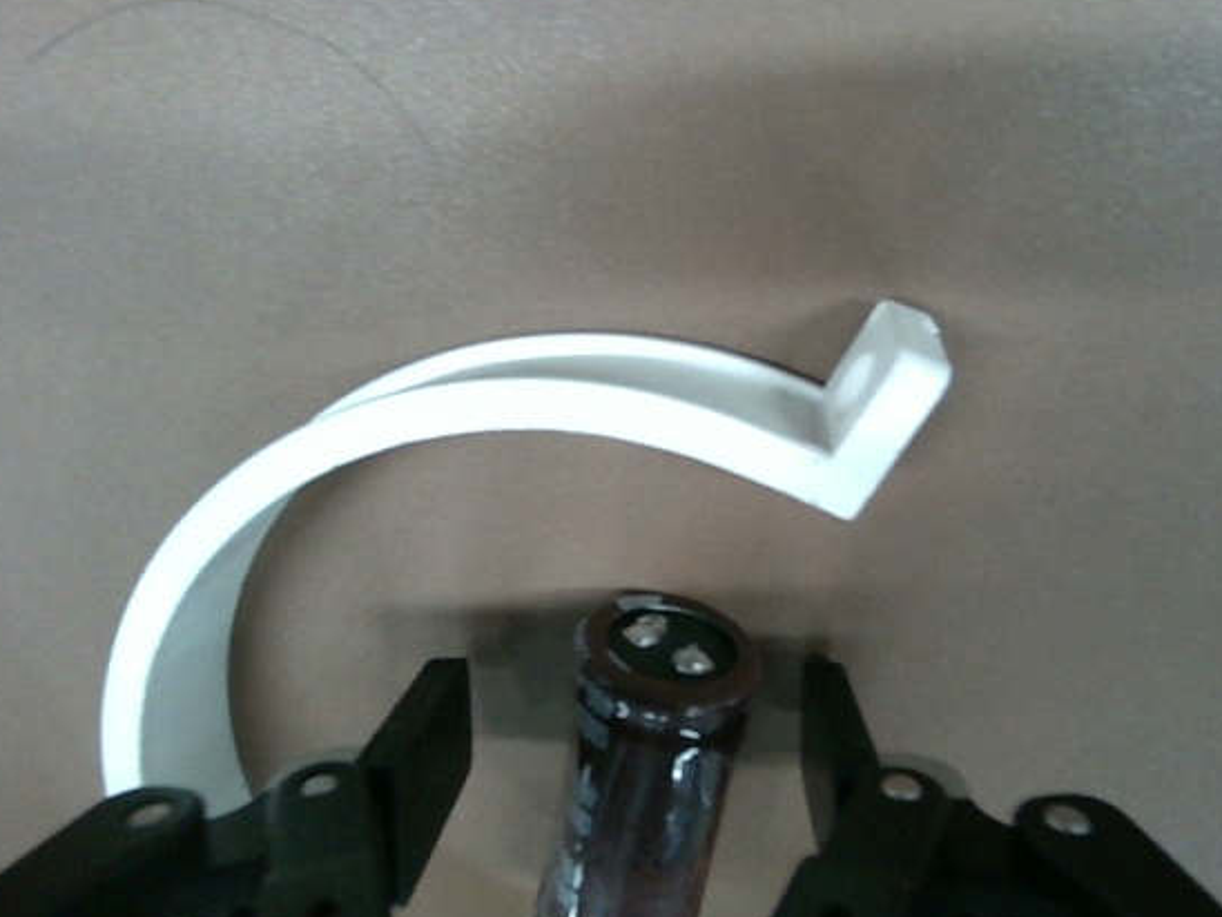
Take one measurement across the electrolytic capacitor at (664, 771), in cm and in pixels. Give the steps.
Physical size ≈ 2.4 cm
Edge pixels: (576, 758), (728, 781)
Size in the image = sqrt((728 - 576)^2 + (781 - 758)^2) = 154 px
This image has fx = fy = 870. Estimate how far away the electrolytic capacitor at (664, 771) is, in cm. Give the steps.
Depth = focal length * physical size / size in the image = 870 * 2.4 / 154 = 13.6 cm
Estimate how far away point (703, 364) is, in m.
0.13
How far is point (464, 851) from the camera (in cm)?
17.3
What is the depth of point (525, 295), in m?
0.14
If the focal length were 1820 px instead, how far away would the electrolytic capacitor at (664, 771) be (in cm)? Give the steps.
Depth = focal length * physical size / size in the image = 1820 * 2.4 / 154 = 28.4 cm
